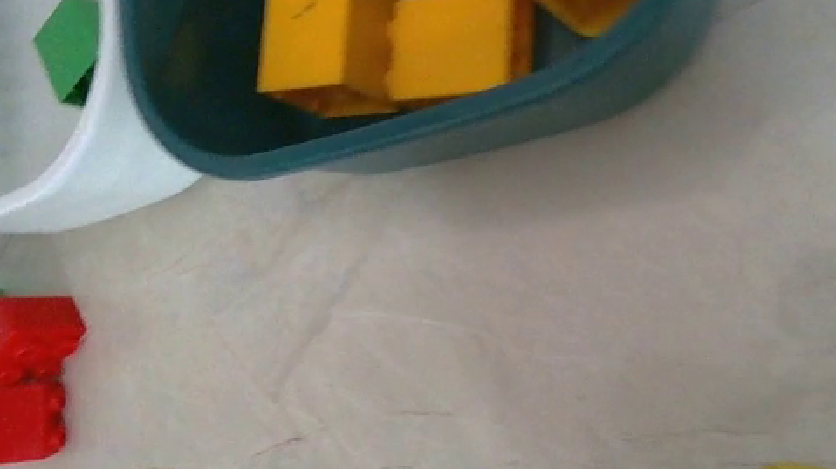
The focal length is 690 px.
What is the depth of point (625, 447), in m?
0.18
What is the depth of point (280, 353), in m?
0.24
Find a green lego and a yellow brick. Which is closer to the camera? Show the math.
Green lego: pixel (67, 42), depth: about 28.6 cm
Yellow brick: pixel (461, 40), depth: about 19.5 cm
Compare the depths: 19.5 < 28.6
Closer to the camera: yellow brick
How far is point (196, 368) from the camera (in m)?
0.26
